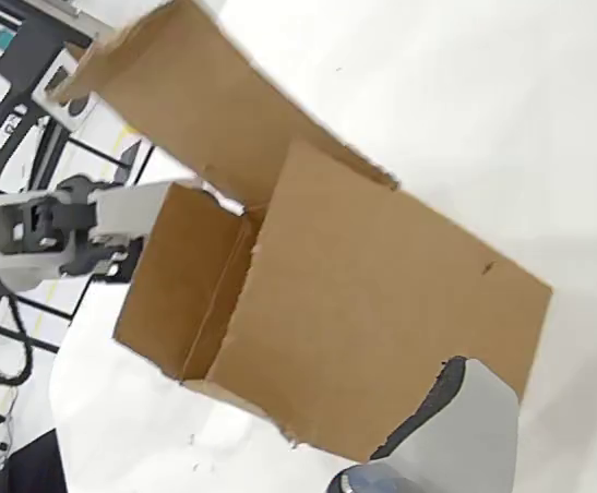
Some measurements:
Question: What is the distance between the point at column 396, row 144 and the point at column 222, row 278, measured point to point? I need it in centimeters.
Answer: 13.9 centimeters

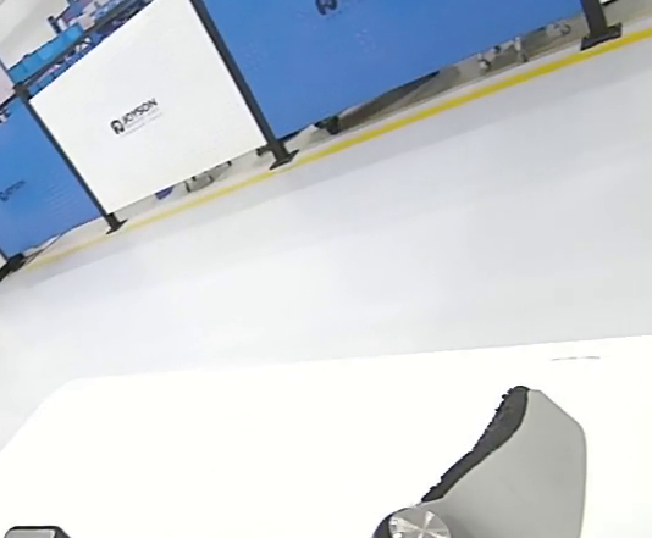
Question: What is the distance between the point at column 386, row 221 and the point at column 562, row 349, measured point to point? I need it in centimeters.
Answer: 185.9 centimeters

